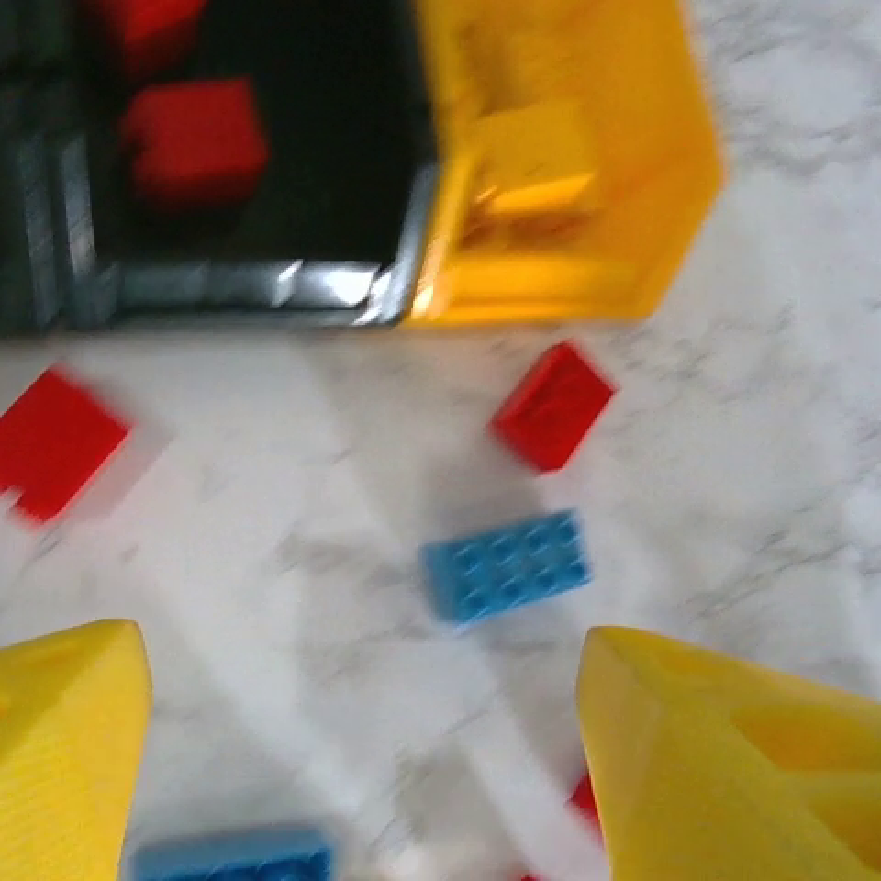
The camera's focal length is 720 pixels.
The depth at the red brick at (191, 138) is 9.7 inches.
The distance separating the long blue brick at (507, 564) from the fingertips is 7.6 inches.
The side offset from the fingertips to the red brick at (191, 138) works out to 2.4 inches left.
